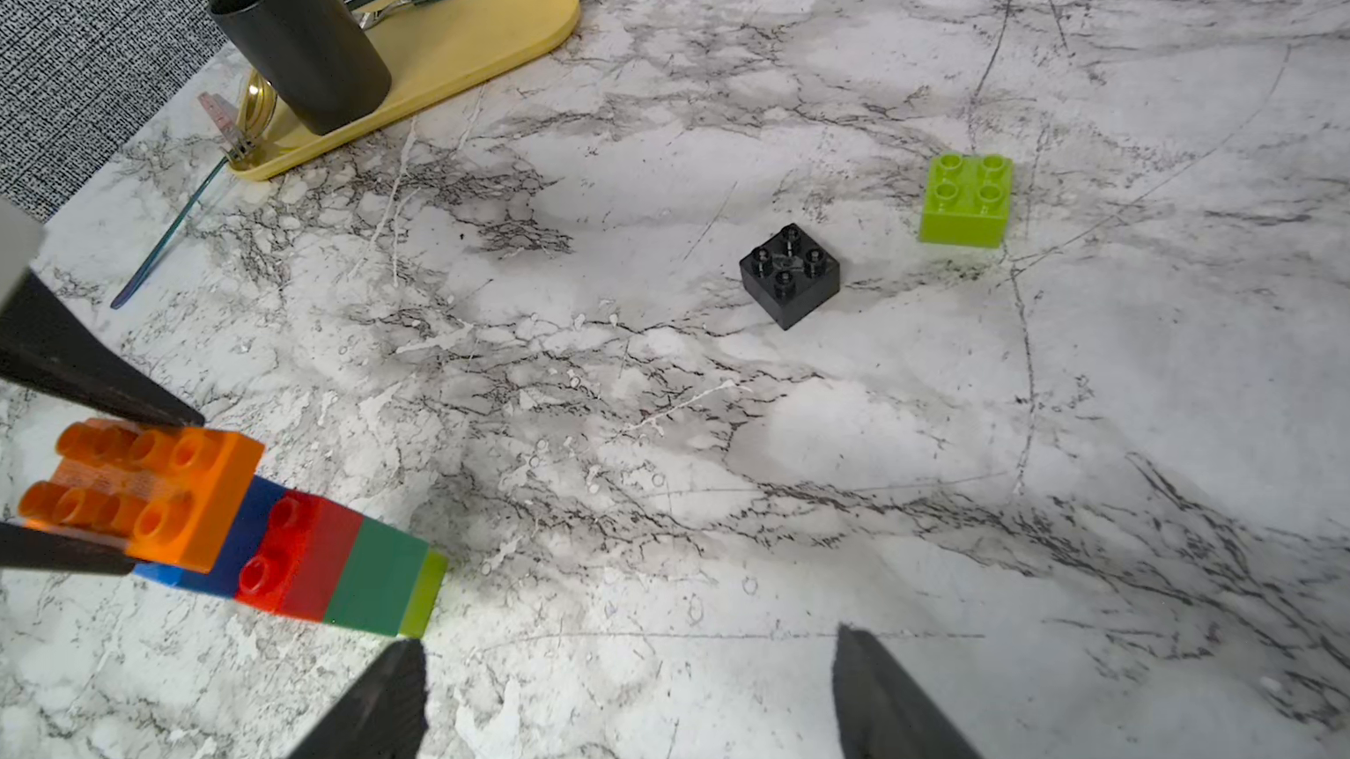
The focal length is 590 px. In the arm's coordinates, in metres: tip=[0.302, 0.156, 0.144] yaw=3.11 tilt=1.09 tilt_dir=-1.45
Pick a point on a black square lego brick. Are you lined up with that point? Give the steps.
Black square lego brick: pixel (789, 274)
Spot straight below the gripper: (740, 733)
Gap right in the image ≈ 0.041 m
Gap up in the image ≈ 0.157 m
Image right, in the arm's axes = (cos(yaw), sin(yaw)) = (cos(3.11), sin(3.11)) = (-1.000, 0.032)
Image up, in the arm's axes = (-sin(yaw), cos(yaw)) = (-0.032, -1.000)
Move = gap right × image right + gap up × image up = 0.041 × (-1.000, 0.032) + 0.157 × (-0.032, -1.000) = (-0.046, -0.156) m
New position = tip + move = (0.302, 0.156) + (-0.046, -0.156) = (0.256, 0.000) m
Distance to move = √((-0.046)² + (-0.156)²) = 0.163 m
Lined up (within 0.02 m)? 0.163 ≥ 0.02, so no
